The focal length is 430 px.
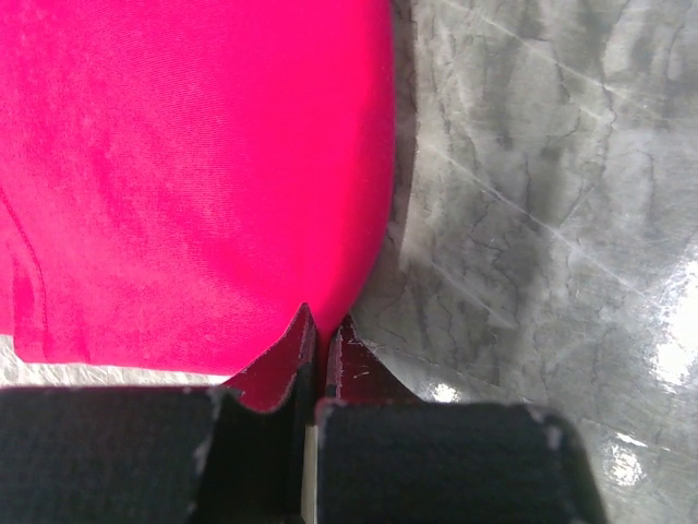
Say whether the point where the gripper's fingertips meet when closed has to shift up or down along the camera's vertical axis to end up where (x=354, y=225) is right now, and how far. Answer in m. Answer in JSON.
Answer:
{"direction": "up", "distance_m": 0.030}

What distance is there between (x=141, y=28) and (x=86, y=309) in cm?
13.2

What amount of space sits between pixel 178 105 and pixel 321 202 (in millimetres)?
67

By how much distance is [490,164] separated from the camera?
120 millimetres

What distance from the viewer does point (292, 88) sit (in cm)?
13.7

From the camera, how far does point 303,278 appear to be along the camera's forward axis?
5.95 inches

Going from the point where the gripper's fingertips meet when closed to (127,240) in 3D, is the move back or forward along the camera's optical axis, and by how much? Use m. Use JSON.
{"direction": "forward", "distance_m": 0.034}

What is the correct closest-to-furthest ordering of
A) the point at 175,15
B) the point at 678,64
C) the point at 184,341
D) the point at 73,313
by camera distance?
the point at 678,64
the point at 175,15
the point at 184,341
the point at 73,313

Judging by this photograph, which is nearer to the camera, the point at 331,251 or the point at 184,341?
the point at 331,251

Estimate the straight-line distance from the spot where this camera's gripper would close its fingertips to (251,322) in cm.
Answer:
3.5

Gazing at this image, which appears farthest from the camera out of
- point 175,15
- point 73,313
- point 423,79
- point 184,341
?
point 73,313

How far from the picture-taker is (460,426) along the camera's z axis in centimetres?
3.2

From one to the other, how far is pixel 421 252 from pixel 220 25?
101mm

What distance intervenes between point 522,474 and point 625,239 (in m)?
0.101

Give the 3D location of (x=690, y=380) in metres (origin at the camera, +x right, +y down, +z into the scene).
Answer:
(0.088, 0.030, 0.108)

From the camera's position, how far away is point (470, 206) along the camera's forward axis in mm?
125

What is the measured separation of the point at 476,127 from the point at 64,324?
0.215 m

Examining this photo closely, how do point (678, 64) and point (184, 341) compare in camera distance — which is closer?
point (678, 64)

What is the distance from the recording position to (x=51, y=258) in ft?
0.685

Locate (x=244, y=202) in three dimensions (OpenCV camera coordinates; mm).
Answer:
(-37, -22, 154)

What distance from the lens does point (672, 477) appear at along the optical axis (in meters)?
0.114

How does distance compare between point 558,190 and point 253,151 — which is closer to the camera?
point 558,190

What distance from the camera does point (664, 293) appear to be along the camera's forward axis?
10.7cm

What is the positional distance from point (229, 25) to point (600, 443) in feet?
0.566

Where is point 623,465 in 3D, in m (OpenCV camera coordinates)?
(0.078, 0.057, 0.119)

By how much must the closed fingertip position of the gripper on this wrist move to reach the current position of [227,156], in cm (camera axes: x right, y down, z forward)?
(-3.7, -5.6, 0.3)

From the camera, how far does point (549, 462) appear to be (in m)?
0.030
